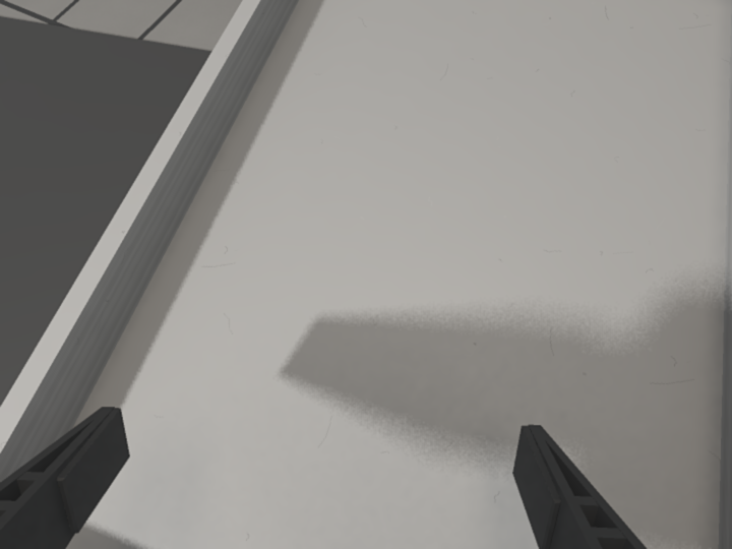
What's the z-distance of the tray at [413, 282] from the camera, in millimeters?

154 mm

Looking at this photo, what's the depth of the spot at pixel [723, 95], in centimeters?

17 cm

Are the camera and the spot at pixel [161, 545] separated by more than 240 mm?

no

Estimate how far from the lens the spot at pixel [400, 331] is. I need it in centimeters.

15 cm

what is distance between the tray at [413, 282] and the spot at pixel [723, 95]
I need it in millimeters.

133 mm

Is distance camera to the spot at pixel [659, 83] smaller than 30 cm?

yes

